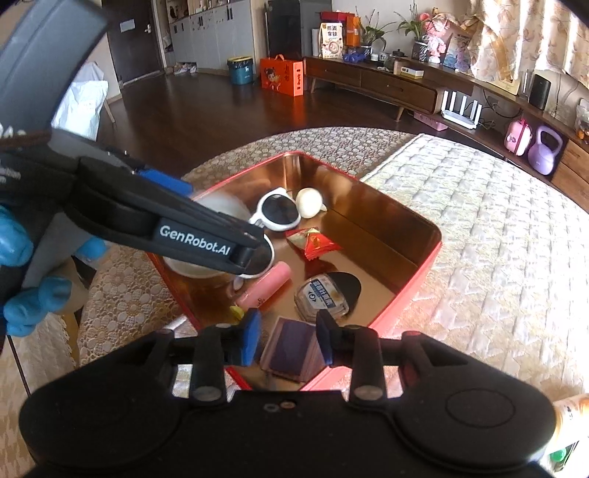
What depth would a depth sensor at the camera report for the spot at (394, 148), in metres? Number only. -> 0.42
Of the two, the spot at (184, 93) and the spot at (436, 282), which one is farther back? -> spot at (184, 93)
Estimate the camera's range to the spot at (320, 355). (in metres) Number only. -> 0.18
